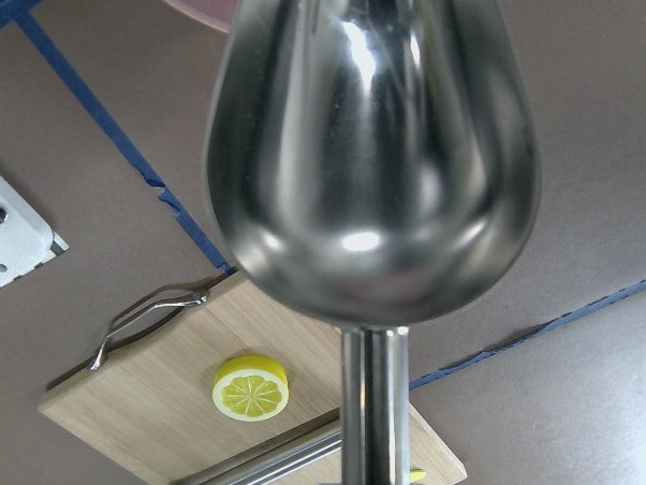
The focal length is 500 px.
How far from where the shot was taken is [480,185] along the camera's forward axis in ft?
0.326

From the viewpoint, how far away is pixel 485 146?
10.0 cm

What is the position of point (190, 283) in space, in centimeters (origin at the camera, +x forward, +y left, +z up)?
(37.2, 9.9, -3.1)

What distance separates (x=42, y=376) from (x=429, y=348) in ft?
1.053

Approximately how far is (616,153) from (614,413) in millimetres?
292

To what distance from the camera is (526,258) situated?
0.386m

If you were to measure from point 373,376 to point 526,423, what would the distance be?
45.6 cm

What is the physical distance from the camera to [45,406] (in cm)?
39.8

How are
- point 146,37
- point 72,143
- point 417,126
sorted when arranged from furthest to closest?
point 72,143, point 146,37, point 417,126

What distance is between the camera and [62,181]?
323mm

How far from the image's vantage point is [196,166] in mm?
325

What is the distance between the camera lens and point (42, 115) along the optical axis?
11.84 inches

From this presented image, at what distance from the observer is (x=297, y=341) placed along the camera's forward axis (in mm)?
388

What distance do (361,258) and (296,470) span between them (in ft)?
1.271

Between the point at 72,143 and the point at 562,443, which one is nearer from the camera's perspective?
the point at 72,143

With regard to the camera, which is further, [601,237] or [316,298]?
[601,237]

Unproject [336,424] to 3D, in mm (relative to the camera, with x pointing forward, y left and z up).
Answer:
(427, -12, -157)

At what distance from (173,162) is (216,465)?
0.937 ft

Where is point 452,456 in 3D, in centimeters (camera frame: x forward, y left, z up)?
(49.0, -12.8, -21.3)

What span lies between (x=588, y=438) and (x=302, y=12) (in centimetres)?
56.2

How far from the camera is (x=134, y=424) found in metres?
0.416

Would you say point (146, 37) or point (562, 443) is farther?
point (562, 443)

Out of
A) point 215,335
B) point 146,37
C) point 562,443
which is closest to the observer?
point 146,37
